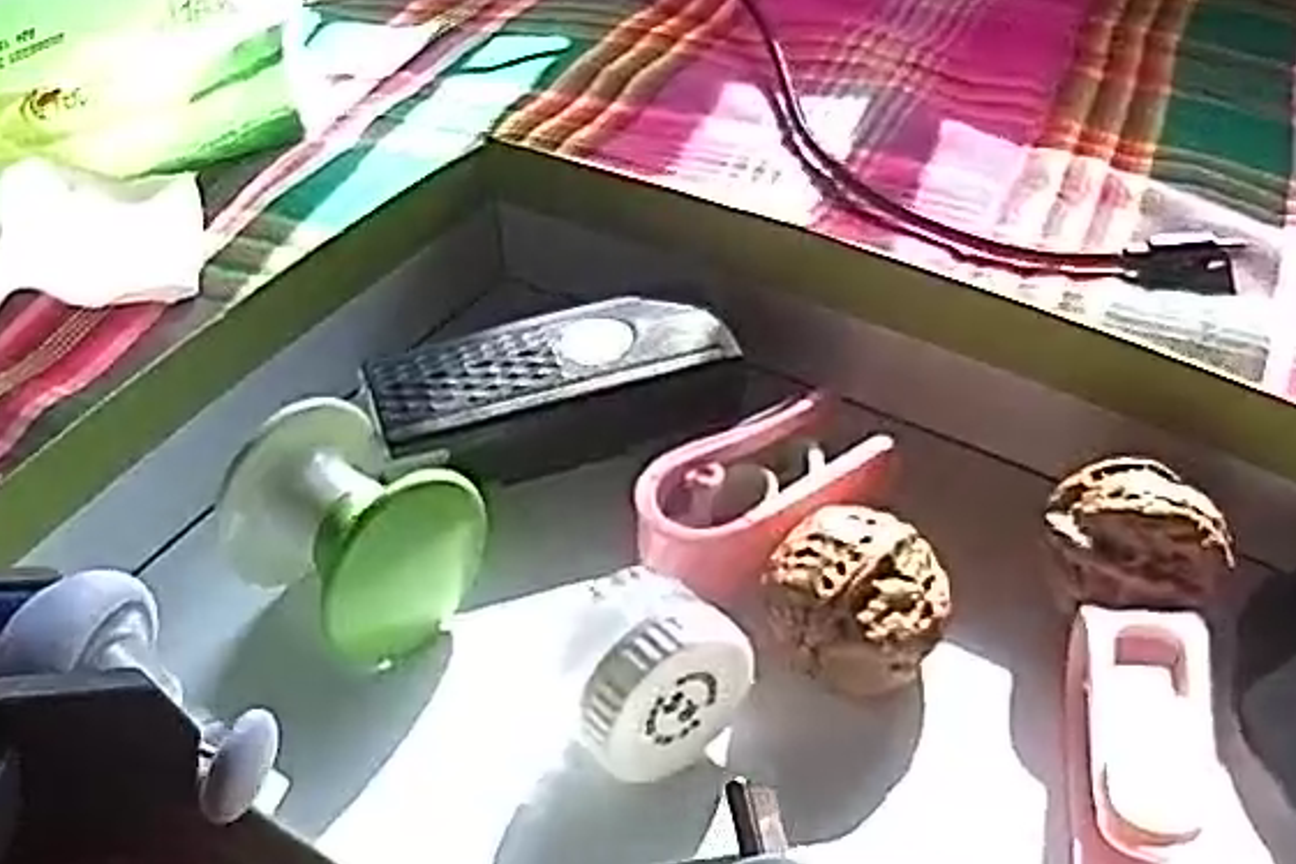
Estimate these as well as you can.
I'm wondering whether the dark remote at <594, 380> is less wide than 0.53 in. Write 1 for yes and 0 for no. 0
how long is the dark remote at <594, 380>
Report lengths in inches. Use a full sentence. The longest visible dimension of the dark remote at <594, 380> is 2.5 in.
